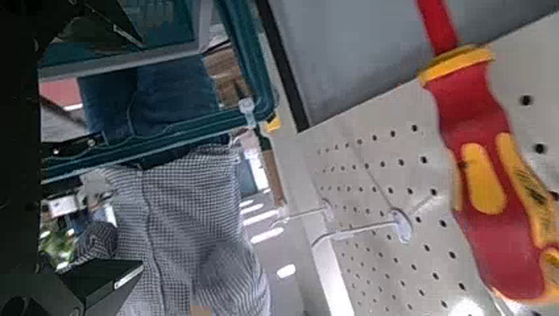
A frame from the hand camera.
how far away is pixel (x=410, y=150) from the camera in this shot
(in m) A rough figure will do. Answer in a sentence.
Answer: Measured from the camera, pixel (x=410, y=150) is 0.26 m away.
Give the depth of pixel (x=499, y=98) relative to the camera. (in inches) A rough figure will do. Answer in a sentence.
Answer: The range from the camera to pixel (x=499, y=98) is 7 in.
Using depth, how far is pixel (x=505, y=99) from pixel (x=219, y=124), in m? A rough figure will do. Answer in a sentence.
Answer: The 3D distance between pixel (x=505, y=99) and pixel (x=219, y=124) comes to 0.17 m.
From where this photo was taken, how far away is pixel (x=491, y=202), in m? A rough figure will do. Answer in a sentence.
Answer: From the viewpoint of this photo, pixel (x=491, y=202) is 0.10 m away.
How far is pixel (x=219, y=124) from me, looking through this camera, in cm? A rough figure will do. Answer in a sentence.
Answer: Looking through the camera, pixel (x=219, y=124) is about 17 cm away.
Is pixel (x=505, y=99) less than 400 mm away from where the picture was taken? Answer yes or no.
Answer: Yes.
